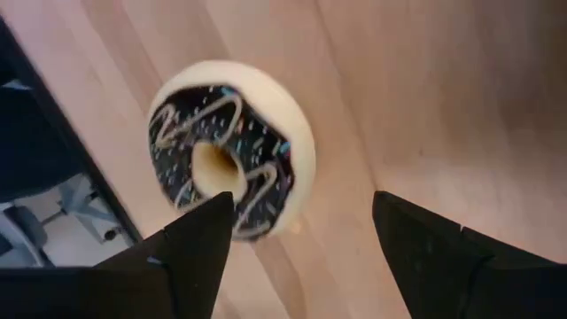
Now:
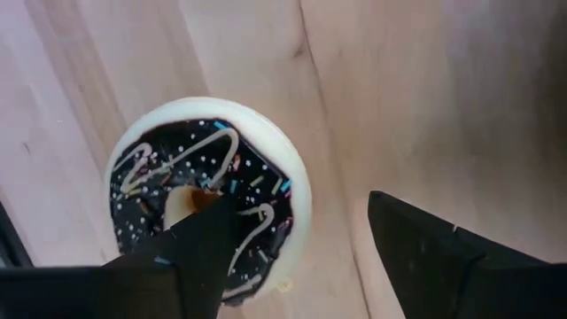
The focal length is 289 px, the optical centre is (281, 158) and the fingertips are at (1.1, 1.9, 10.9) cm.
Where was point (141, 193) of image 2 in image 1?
[171, 147]
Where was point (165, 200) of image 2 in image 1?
[190, 153]
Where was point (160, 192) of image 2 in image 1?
[185, 147]
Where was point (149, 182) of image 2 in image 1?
[175, 138]
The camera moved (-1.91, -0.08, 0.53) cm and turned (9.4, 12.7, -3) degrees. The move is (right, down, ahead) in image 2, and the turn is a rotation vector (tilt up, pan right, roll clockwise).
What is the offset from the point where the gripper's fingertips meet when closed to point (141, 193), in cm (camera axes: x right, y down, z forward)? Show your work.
Same point in image 1: (171, 147)
Lens distortion: small
Without the rotation = (171, 147) rotated by (-9.4, -12.7, 3) degrees = (88, 188)
Parallax in x = 88 - 141 = -53 px
Pixels from centre = 88 - 281 = -193 px
Depth = (focal length * move right - pixels from centre * move ahead) / parallax = (289 * (-1.91) - (-193) * 0.53) / (-53) = (-551.99 - (-102.29)) / (-53) = -449.7 / (-53) = 8.5 cm
Right of the camera = (x - centre x) * depth / focal length = (141 - 281) * 8.5 / 289 = -4.1 cm
Down from the camera = (y - centre y) * depth / focal length = (193 - 158) * 8.5 / 289 = 1.0 cm
Offset = (right, down, depth) - fingertips = (-4.1, 1.0, 8.5) - (1.1, 1.9, 10.9) = (-5.2, -0.9, -2.4) cm
Is that point where the fingertips would close? no
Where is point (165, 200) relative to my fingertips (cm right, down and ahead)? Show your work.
Same point in image 1: (190, 153)
Lens distortion: small
Without the rotation = (190, 153) rotated by (-9.4, -12.7, 3) degrees = (111, 196)
Parallax in x = 111 - 165 = -54 px
Pixels from centre = 111 - 281 = -170 px
Depth = (focal length * move right - pixels from centre * move ahead) / parallax = (289 * (-1.91) - (-170) * 0.53) / (-54) = (-551.99 - (-90.1)) / (-54) = -461.89 / (-54) = 8.6 cm
Right of the camera = (x - centre x) * depth / focal length = (165 - 281) * 8.6 / 289 = -3.5 cm
Down from the camera = (y - centre y) * depth / focal length = (200 - 158) * 8.6 / 289 = 1.2 cm
Offset = (right, down, depth) - fingertips = (-3.5, 1.2, 8.6) - (1.1, 1.9, 10.9) = (-4.6, -0.7, -2.3) cm
Is that point where the fingertips would close? maybe
